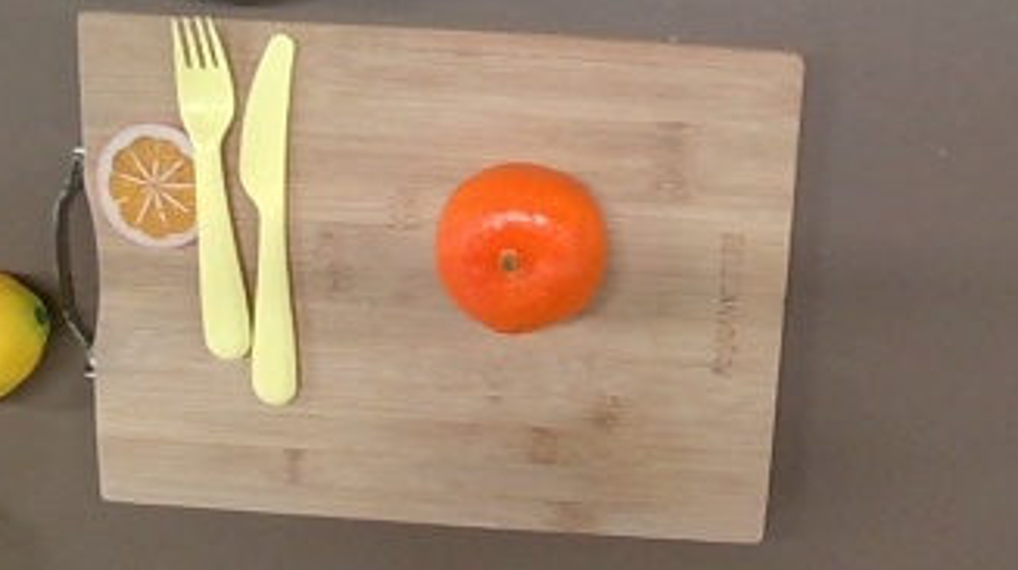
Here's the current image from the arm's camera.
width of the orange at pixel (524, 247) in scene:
7.3 centimeters
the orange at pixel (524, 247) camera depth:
50.3 centimeters
